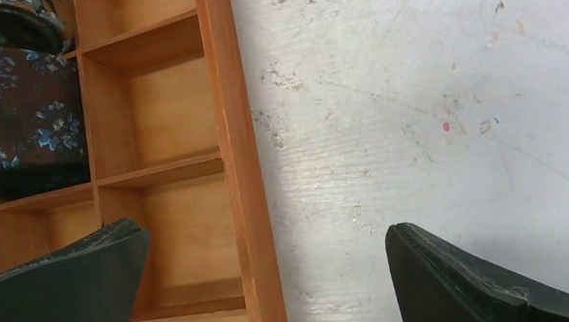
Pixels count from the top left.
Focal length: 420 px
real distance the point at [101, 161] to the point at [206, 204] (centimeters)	7
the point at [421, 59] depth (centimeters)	25
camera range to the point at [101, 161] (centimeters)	25
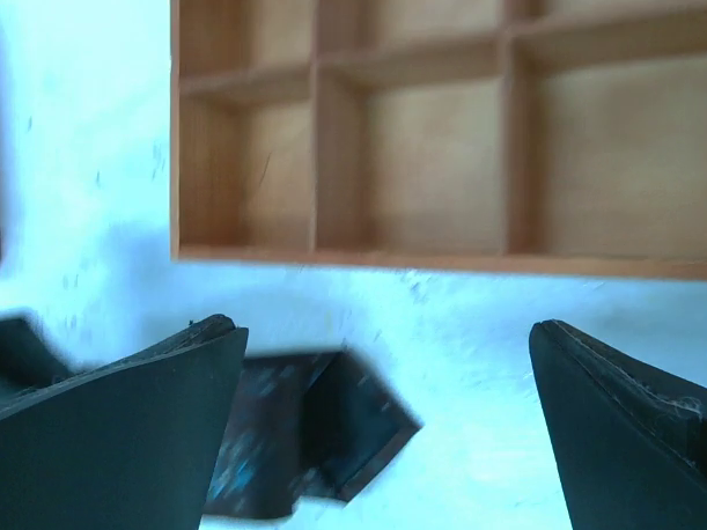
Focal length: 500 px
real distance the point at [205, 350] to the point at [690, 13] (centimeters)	18
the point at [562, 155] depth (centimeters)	21
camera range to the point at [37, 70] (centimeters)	40
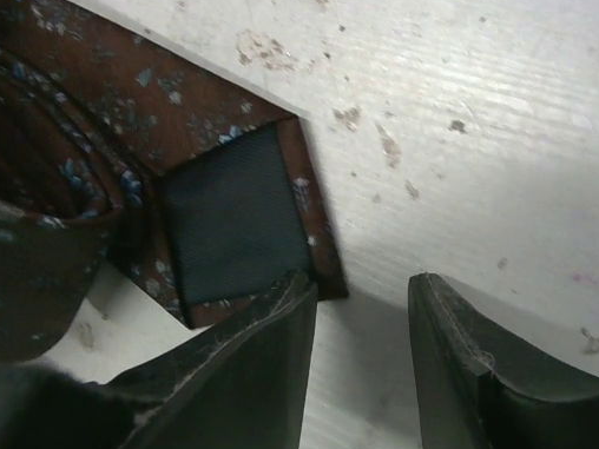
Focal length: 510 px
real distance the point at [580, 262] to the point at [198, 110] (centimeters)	12
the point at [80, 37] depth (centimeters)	18
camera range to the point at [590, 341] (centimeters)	13
